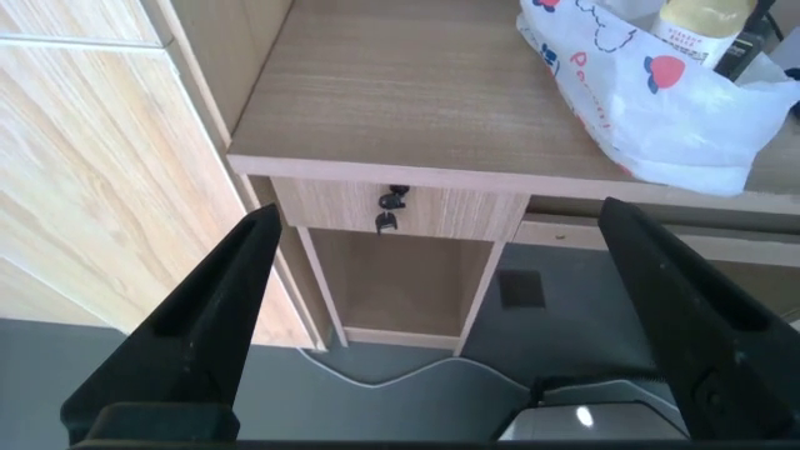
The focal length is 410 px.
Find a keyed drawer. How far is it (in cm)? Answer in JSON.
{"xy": [329, 205], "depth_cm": 48.3}
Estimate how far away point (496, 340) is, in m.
1.023
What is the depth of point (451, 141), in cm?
41.7
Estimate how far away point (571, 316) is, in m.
1.060
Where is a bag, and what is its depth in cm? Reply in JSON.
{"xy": [679, 124], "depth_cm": 32.9}
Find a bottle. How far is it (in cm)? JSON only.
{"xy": [698, 25], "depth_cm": 32.1}
